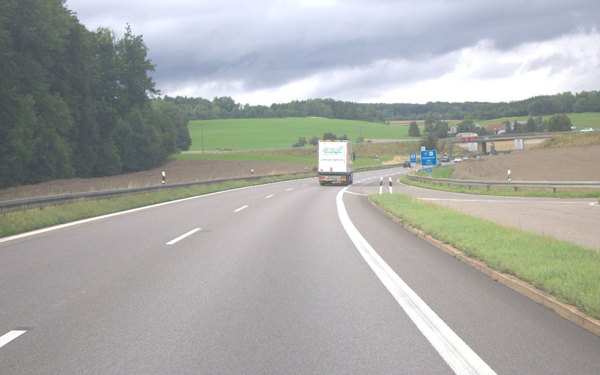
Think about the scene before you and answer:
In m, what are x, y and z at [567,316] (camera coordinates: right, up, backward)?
(2.76, -1.33, -11.30)

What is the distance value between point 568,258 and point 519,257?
709mm

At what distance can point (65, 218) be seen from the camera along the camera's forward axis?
1187 inches

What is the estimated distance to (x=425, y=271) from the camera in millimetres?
16694

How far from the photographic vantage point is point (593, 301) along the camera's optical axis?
1104 centimetres

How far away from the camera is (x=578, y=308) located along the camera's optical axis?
443 inches

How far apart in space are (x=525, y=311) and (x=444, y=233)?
10.9 meters

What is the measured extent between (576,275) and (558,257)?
263 cm

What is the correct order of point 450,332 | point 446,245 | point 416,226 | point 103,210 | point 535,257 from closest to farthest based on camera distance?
1. point 450,332
2. point 535,257
3. point 446,245
4. point 416,226
5. point 103,210

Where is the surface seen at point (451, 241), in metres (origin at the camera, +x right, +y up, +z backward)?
(2.97, -1.05, -21.49)

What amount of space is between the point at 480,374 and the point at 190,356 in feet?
7.69

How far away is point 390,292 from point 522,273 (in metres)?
1.95

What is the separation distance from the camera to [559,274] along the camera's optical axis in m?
12.8

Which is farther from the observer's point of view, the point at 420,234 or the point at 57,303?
the point at 420,234

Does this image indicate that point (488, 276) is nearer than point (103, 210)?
Yes

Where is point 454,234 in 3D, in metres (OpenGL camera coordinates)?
(3.07, -0.93, -21.79)

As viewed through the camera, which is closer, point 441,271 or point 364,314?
point 364,314

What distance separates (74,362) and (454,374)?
9.76 ft

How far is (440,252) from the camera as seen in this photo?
66.3ft

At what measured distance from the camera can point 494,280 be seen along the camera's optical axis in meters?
15.0

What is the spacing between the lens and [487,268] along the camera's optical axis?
16.5 meters

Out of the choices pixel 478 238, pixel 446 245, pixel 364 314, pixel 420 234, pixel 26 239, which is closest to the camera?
pixel 364 314

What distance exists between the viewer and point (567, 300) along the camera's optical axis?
38.7 ft
